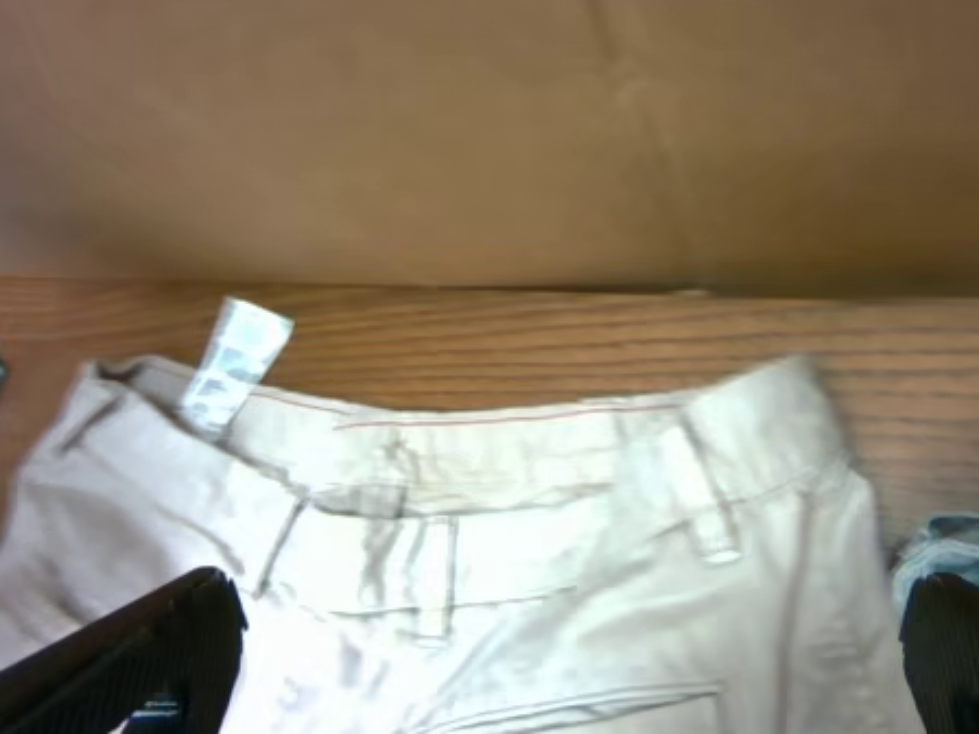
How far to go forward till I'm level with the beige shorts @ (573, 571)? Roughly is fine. 16cm
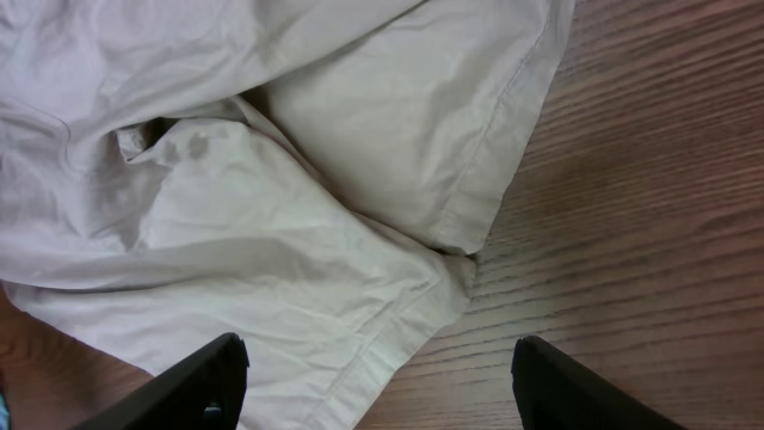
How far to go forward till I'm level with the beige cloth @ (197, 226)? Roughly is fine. 18cm
